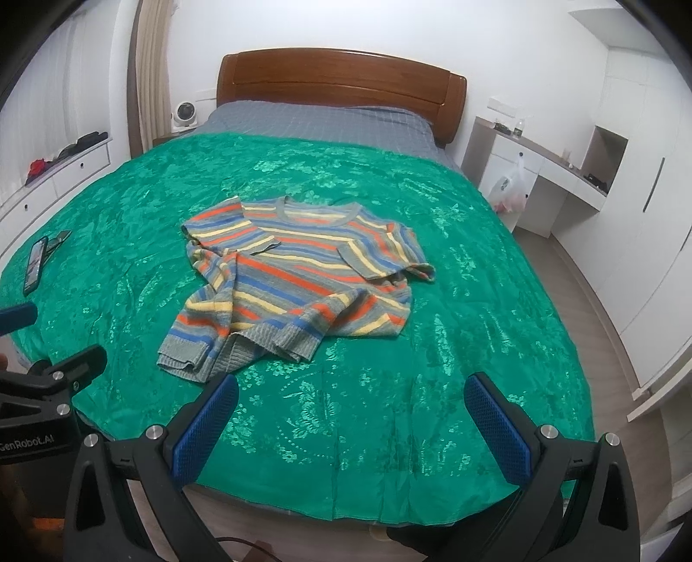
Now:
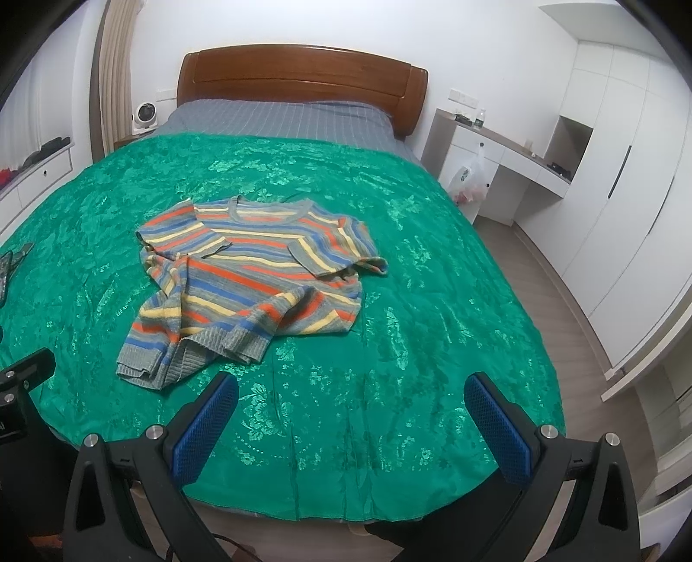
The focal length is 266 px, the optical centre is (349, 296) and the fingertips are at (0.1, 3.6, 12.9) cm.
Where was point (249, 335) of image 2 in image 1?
[301, 334]
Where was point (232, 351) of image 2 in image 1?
[283, 349]
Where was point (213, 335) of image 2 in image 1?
[264, 331]
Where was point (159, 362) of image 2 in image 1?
[205, 356]
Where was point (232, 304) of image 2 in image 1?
[283, 302]
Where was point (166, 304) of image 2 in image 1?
[217, 298]
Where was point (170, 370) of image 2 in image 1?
[217, 364]
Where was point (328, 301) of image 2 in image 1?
[380, 304]
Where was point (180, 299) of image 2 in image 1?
[231, 294]
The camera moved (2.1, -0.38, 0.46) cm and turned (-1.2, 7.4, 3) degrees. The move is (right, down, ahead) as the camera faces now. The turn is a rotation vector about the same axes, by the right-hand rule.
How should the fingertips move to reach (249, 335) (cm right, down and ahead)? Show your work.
Match in image 1: (301, 334)
Lens distortion: too large to triangulate
Estimated depth ~ 26.4 cm
Right of the camera ~ -10.5 cm
Down from the camera ~ 4.1 cm
From the fingertips = (right, down, depth) - fingertips = (-10.5, 4.1, 26.4) - (0.1, 3.6, 12.9) = (-10.6, 0.5, 13.5) cm
Between the fingers? no
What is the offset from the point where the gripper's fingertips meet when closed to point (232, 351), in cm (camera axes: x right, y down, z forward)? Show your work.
Match in image 1: (283, 349)
Lens distortion: too large to triangulate
Estimated depth ~ 25.2 cm
Right of the camera ~ -12.1 cm
Down from the camera ~ 5.7 cm
From the fingertips = (right, down, depth) - fingertips = (-12.1, 5.7, 25.2) - (0.1, 3.6, 12.9) = (-12.2, 2.1, 12.3) cm
Between the fingers? no
